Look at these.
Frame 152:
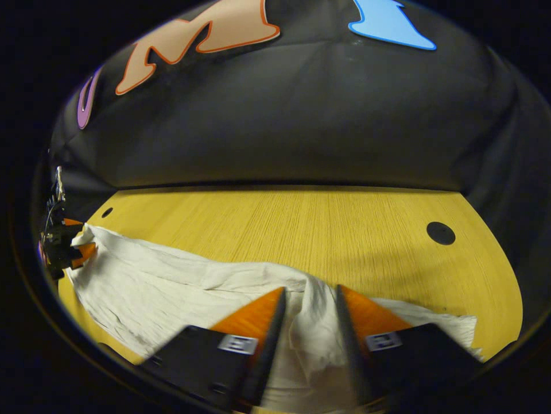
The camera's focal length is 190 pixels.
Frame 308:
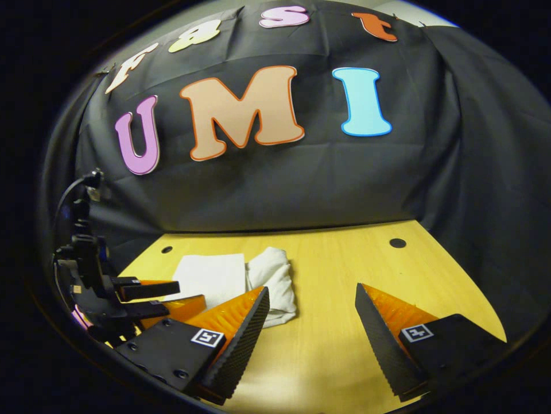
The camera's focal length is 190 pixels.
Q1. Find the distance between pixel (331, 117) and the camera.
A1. Depth: 48.0 cm.

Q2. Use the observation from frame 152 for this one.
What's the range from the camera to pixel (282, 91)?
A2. Estimated at 19.7 cm.

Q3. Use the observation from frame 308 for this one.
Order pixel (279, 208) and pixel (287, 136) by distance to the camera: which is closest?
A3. Pixel (287, 136) is nearer.

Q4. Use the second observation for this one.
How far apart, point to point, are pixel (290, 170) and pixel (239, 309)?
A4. Just about 50.8 cm.

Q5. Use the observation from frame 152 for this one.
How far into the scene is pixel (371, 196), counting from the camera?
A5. Approximately 30.0 cm.

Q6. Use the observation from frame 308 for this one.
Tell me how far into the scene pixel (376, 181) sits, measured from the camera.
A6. About 52.3 cm.

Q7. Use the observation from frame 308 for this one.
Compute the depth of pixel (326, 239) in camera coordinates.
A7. I'd estimate 59.0 cm.

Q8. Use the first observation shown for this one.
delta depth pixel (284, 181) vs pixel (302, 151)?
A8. 5.9 cm farther.

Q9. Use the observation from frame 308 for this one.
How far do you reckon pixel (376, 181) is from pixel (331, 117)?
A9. roughly 27.5 cm

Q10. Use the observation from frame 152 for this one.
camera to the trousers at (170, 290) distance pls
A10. Roughly 18.6 cm from the viewpoint.

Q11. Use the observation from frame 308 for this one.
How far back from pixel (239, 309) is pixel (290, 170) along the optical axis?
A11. The gap is 45.6 cm.

